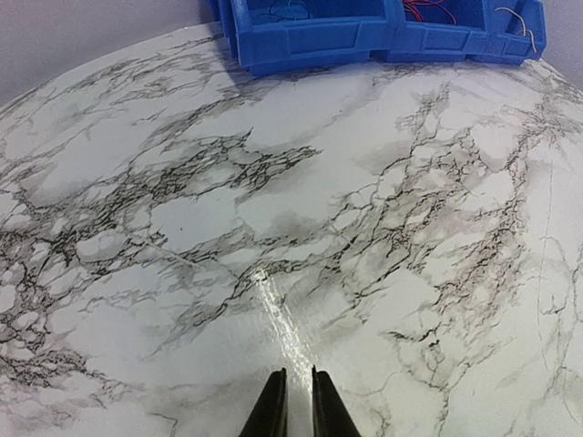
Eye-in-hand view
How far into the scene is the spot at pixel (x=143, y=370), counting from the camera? I'd say 133 millimeters.
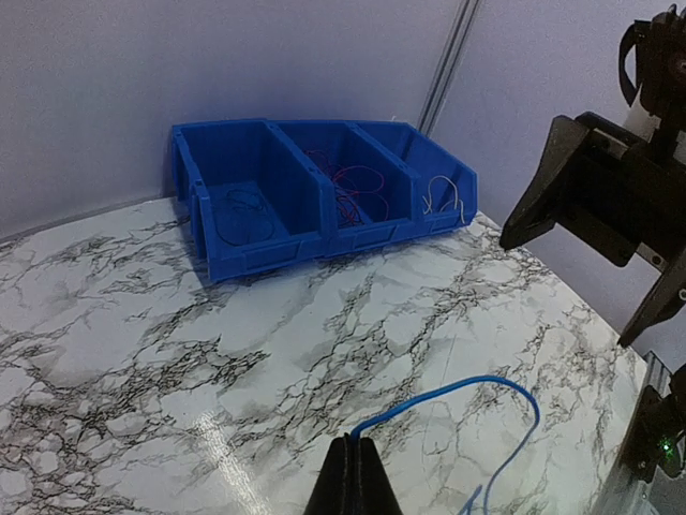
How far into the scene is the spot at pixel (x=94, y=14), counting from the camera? I'd say 292 millimeters.
